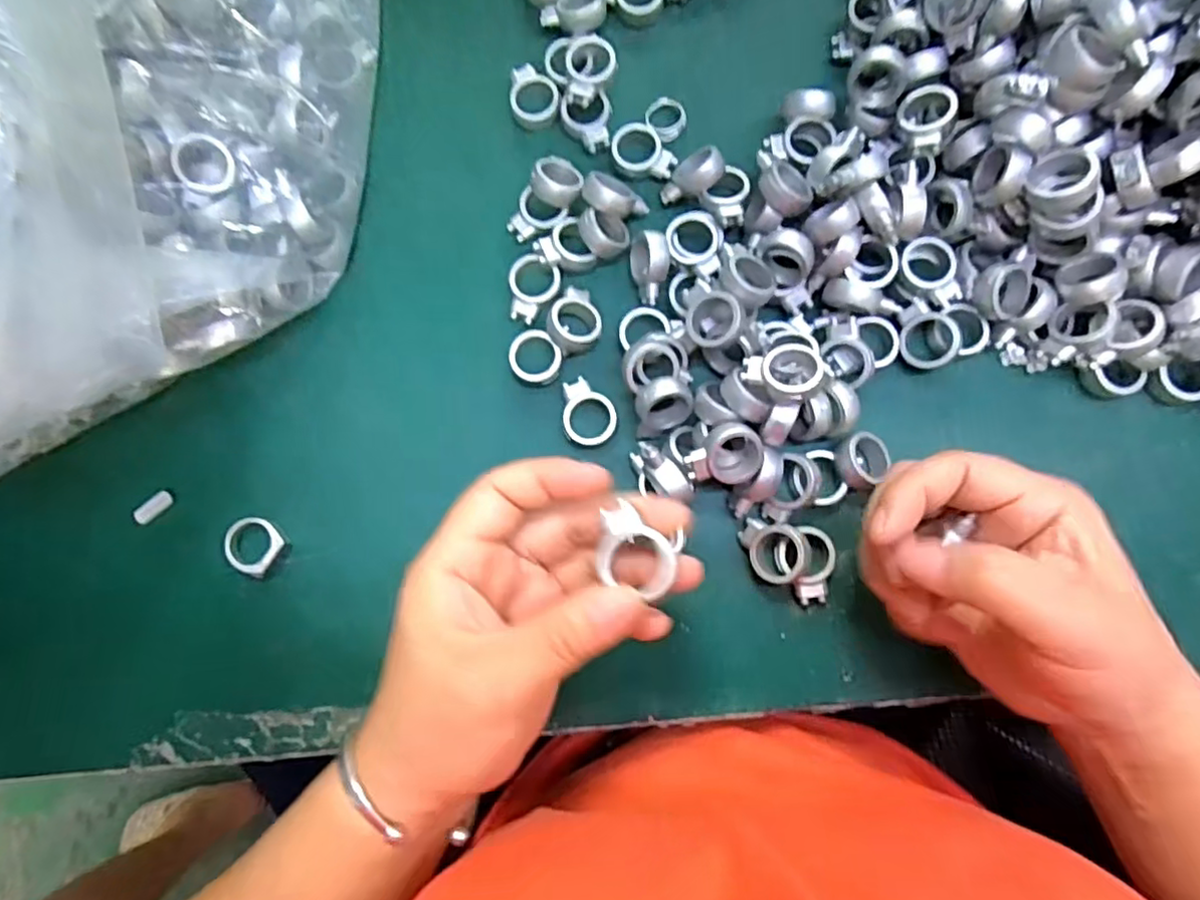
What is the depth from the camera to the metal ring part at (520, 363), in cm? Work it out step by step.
Edges: (535, 329), (535, 386)
Real size across the view ≈ 2.8 cm
Size in the image = 386 − 329 = 57 px
Focal length ≈ 630 px
Distance from the camera = focal length × real size ÷ size in the image = 630 × 2.8 ÷ 57 = 30.9 cm
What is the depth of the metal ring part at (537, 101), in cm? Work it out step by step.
Edges: (528, 64), (528, 129)
Real size across the view ≈ 3.4 cm
Size in the image = 129 − 64 = 65 px
Distance from the camera = focal length × real size ÷ size in the image = 630 × 3.4 ÷ 65 = 33.0 cm
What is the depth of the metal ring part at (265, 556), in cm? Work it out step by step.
Edges: (270, 521), (233, 569)
Real size across the view ≈ 2.9 cm
Size in the image = √((270 − 233)² + (569 − 521)²) = 61 px
Distance from the camera = focal length × real size ÷ size in the image = 630 × 2.9 ÷ 61 = 30.0 cm
